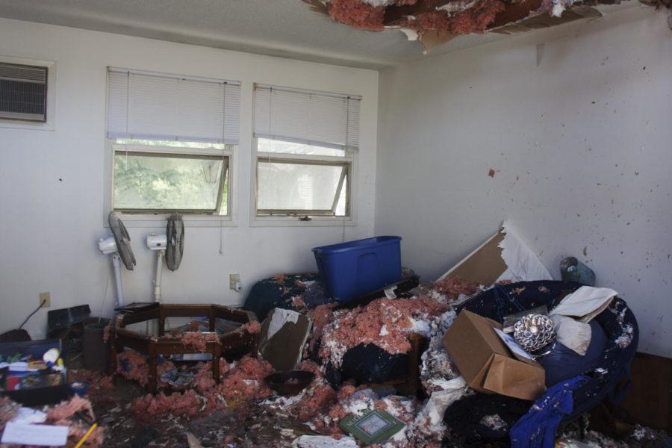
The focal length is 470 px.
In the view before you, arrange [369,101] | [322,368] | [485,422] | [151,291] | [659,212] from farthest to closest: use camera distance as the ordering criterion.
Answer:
[369,101]
[151,291]
[322,368]
[659,212]
[485,422]

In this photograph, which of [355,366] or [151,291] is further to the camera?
[151,291]

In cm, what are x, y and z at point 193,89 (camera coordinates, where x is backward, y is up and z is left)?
(-427, 123, 130)

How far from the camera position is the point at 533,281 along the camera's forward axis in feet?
10.1

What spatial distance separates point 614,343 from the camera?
2.43 metres

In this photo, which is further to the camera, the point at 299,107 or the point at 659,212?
the point at 299,107

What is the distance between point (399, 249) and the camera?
3.99 meters

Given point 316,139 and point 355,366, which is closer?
point 355,366

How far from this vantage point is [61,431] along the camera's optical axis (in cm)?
161

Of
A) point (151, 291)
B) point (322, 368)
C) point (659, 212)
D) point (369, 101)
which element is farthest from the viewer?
point (369, 101)

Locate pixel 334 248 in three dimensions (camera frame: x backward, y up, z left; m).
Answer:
(-3.81, -0.20, 0.01)

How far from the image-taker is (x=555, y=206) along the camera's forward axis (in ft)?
11.0

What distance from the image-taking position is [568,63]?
326 centimetres

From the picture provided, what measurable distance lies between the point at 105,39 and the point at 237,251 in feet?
7.12

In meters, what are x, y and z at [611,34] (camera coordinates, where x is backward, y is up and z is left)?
(-3.00, 1.22, -1.78)

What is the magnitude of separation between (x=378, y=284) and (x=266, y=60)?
2.43m

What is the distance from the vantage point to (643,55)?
2.84m

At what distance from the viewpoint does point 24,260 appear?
383 cm

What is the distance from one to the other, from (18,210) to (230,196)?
172 cm

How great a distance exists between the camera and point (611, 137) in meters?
3.01

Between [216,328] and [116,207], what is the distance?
1382 millimetres

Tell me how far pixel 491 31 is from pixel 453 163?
1139 mm

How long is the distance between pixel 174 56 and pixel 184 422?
309 centimetres
